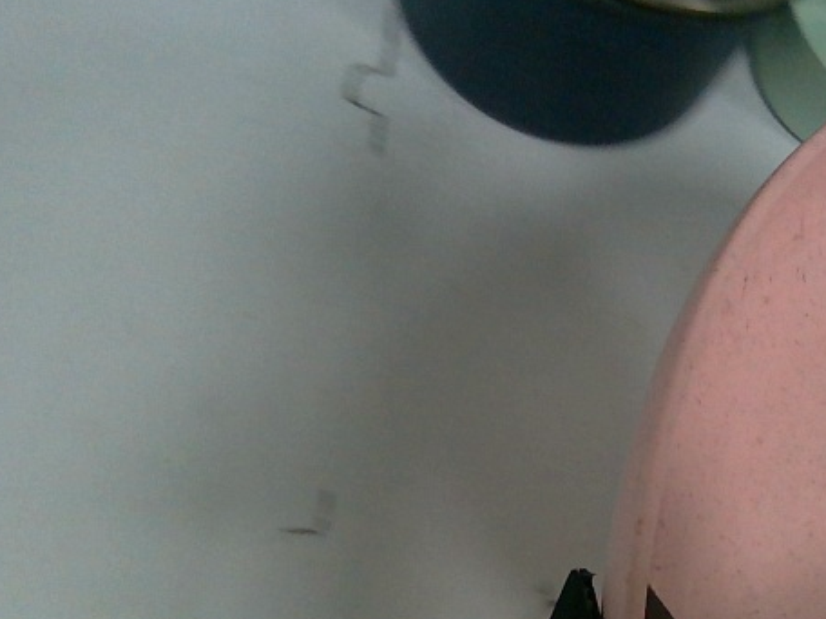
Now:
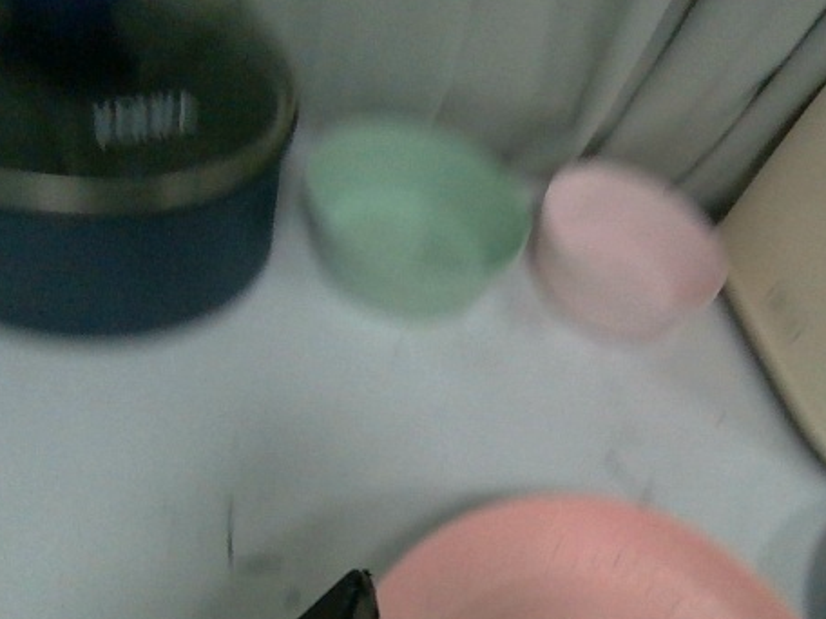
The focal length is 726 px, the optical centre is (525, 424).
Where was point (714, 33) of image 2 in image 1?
out of view
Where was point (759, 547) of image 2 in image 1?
out of view
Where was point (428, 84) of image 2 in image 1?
out of view
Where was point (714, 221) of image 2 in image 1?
out of view
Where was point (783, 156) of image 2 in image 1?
out of view
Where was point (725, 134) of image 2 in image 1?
out of view
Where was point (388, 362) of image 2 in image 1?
hidden
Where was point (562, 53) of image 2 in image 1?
out of view
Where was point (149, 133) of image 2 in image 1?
out of view
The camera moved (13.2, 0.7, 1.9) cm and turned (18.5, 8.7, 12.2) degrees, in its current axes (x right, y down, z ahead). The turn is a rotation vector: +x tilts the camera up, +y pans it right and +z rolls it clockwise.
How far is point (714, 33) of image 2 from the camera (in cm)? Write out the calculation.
Match in image 1: out of view, so can't triangulate
Depth ≈ 37.2 cm
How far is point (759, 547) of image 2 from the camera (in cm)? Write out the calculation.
Match in image 1: out of view, so can't triangulate
Depth ≈ 38.9 cm
